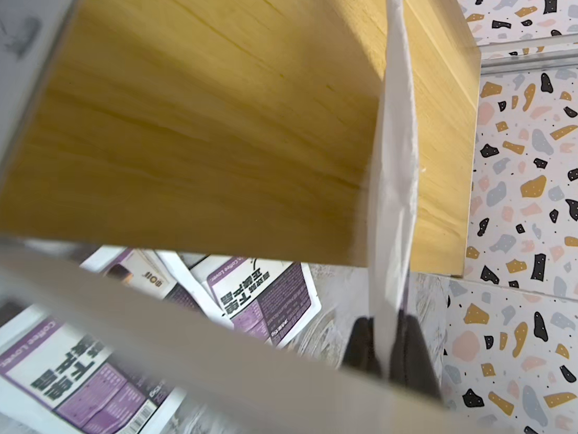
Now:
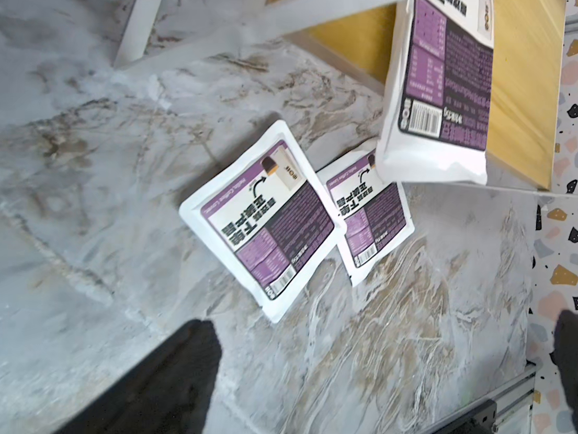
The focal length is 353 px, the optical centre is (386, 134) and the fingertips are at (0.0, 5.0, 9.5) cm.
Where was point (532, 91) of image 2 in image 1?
[448, 180]
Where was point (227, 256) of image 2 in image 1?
[40, 417]
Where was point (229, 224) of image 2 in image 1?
[45, 373]
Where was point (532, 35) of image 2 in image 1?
[447, 118]
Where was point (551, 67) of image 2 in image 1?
[465, 143]
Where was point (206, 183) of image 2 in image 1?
[4, 324]
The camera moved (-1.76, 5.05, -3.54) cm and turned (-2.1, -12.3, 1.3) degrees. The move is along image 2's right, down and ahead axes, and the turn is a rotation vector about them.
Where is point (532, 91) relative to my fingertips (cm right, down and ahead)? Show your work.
In image 1: (448, 180)
Lens distortion: small, but non-square pixels can throw off triangulation
Depth by eye ≈ 27.2 cm
Right of the camera ≈ 11.3 cm
Down from the camera ≈ -3.1 cm
Offset = (right, down, depth) - fingertips = (11.3, -3.1, 27.2) - (0.0, 5.0, 9.5) = (11.3, -8.1, 17.7) cm
Between the fingers? no
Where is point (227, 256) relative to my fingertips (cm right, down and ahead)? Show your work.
In image 1: (40, 417)
Lens distortion: small
Without the rotation = (40, 417) rotated by (2.1, 12.3, -1.3) degrees = (175, 361)
Shift in y = 361 - 256 = 105 px
Pixels from centre = 361 - 134 = 227 px
Depth = (focal length * move down - pixels from centre * move ahead) / shift = (353 * 5.05 - 227 * (-3.54)) / 105 = (1782.65 - (-803.58)) / 105 = 2586.23 / 105 = 24.6 cm
Right of the camera ≈ -11.1 cm
Down from the camera ≈ 7.9 cm
Offset = (right, down, depth) - fingertips = (-11.1, 7.9, 24.6) - (0.0, 5.0, 9.5) = (-11.1, 2.9, 15.1) cm
Between the fingers? no
